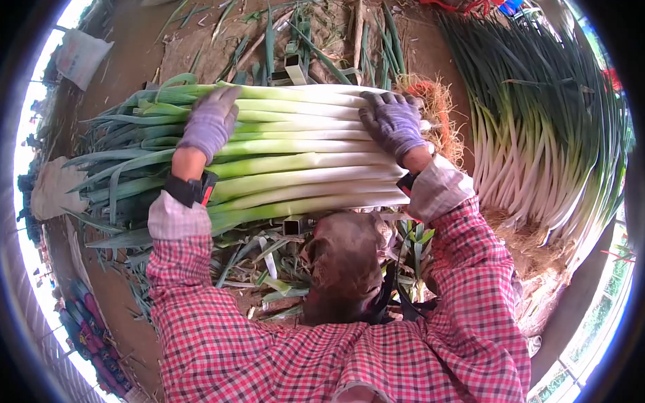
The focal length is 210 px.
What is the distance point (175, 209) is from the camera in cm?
21.7

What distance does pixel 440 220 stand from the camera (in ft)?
0.854

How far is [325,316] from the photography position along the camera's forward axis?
34.1cm

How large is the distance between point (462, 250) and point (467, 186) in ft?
0.311

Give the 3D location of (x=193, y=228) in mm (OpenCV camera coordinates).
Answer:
(-169, 36, 238)

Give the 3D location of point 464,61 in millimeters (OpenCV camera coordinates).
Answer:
(632, -617, 612)

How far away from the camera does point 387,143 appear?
329 millimetres

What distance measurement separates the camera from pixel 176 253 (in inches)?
8.66

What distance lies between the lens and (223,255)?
0.792 m

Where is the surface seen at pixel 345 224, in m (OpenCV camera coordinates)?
(0.034, 0.034, 0.310)

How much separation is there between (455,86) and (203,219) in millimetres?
963

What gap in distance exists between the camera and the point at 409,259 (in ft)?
2.364

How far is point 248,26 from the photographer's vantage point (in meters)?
0.695

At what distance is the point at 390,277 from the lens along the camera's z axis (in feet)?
1.681
